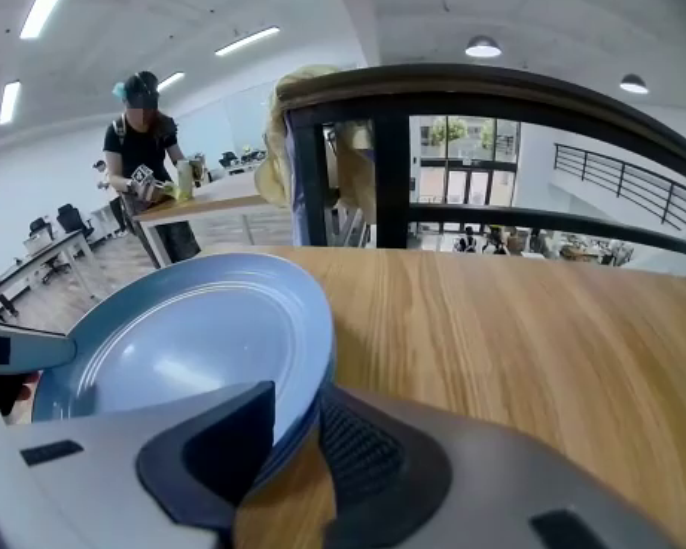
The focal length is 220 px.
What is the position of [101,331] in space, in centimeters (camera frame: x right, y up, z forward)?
(-22.1, -5.5, 13.1)

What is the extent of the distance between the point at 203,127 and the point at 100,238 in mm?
3329

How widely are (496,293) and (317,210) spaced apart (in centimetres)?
32.2

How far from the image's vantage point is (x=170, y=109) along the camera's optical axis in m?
3.46

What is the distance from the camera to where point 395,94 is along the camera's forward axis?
0.28 m

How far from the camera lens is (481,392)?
0.466 feet

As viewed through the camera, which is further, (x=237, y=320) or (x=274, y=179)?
(x=274, y=179)

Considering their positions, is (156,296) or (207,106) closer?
(156,296)

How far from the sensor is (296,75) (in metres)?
0.30

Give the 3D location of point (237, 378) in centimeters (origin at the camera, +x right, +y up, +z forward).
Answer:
(-7.3, -7.6, 13.9)

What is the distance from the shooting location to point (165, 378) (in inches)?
5.20

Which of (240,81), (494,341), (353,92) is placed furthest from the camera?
(240,81)

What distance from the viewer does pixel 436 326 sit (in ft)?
0.65

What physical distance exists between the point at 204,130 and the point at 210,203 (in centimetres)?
494.4

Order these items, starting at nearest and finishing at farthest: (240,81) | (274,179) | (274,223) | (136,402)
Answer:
(136,402) → (274,179) → (274,223) → (240,81)

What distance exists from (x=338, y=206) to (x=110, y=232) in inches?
212.04

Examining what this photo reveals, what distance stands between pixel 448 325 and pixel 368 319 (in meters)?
0.07

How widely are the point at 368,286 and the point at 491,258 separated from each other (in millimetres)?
183

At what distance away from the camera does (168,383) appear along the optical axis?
0.429ft

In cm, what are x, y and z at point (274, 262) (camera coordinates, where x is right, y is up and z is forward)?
(-5.9, 1.1, 18.7)

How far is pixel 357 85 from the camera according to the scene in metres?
0.28

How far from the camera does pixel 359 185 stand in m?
0.49

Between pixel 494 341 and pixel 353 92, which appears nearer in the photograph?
pixel 494 341
